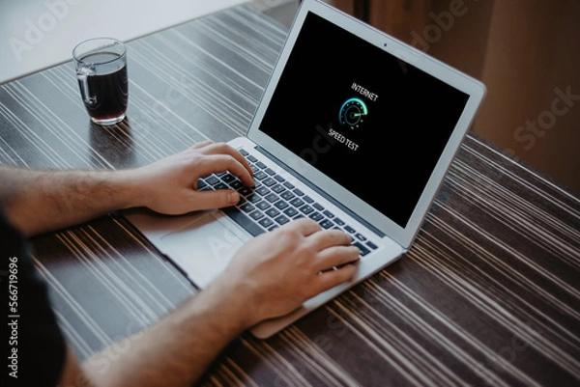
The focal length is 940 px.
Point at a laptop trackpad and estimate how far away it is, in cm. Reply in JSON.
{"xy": [204, 247], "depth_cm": 111.4}
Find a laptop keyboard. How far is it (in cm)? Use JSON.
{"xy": [276, 204], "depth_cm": 117.0}
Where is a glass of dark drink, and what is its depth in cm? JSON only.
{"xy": [102, 78], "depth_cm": 128.3}
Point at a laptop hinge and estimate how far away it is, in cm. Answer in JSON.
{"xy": [321, 192], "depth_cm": 119.1}
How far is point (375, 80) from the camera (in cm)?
114.6
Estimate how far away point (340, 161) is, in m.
1.178
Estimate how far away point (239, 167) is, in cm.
118.0
